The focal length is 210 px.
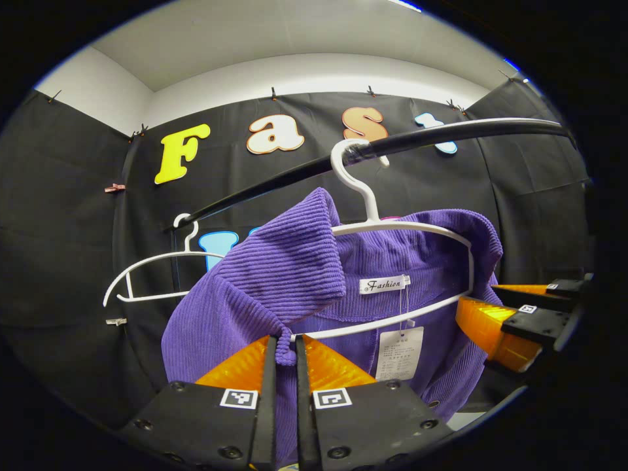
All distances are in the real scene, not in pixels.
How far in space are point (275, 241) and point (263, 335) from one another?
75 mm

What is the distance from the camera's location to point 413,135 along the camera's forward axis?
15.0 cm

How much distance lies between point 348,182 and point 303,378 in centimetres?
16.4

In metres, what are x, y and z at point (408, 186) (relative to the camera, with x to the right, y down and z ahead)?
(0.369, -0.211, 0.731)

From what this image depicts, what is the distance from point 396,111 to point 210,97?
1.06m

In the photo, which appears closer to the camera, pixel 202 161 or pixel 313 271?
pixel 313 271

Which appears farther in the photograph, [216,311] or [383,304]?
[383,304]

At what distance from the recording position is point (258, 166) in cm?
73.9

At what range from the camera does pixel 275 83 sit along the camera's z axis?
0.84m

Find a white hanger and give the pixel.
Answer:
(374, 225)

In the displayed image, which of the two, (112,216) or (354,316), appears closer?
(354,316)

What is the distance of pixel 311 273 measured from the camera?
5.03 inches

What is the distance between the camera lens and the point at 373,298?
190mm

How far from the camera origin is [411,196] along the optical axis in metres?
0.72

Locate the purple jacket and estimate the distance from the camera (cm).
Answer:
[285, 261], 13.3 cm

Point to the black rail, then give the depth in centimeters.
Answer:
[422, 139], 14.8 centimeters

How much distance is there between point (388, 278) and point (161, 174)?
96.7 cm

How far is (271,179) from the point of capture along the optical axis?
24.0cm

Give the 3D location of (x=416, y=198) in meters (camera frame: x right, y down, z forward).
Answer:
(0.396, -0.159, 0.724)

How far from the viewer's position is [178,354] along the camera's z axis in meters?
0.11
